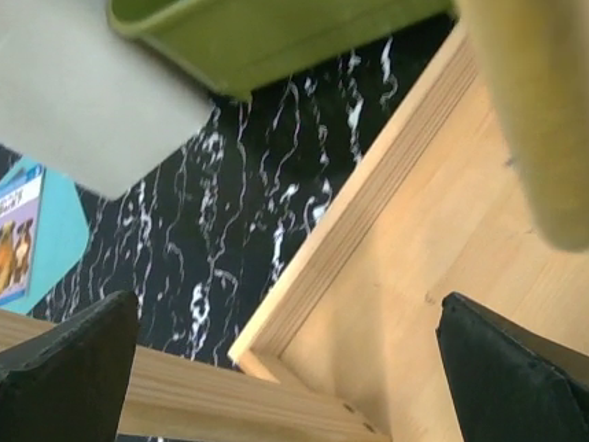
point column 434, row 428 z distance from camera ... 38.6 cm
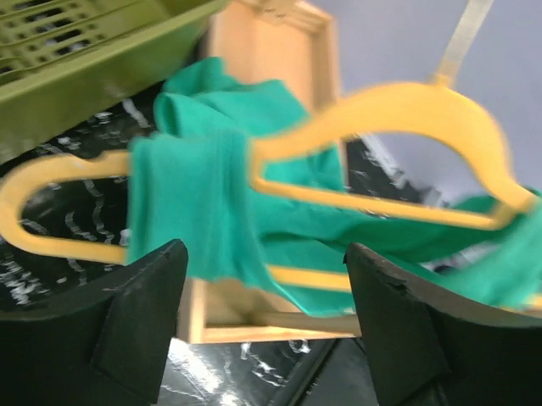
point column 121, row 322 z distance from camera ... 8.4 cm
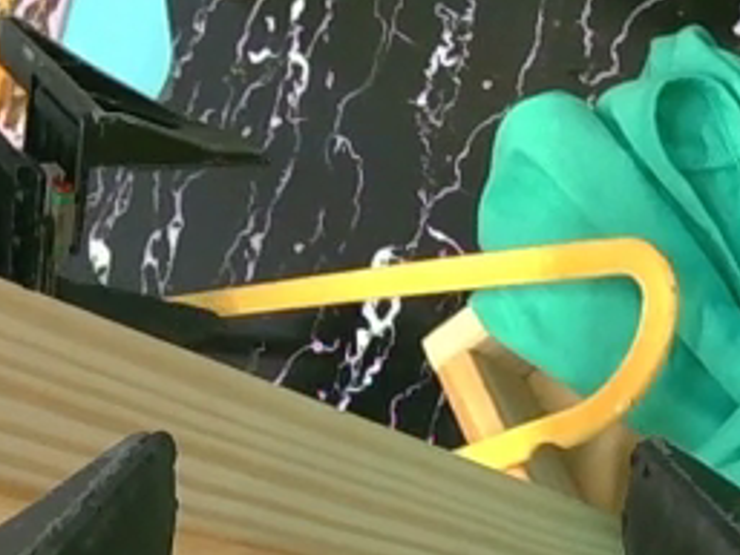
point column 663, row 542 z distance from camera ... 12.2 cm
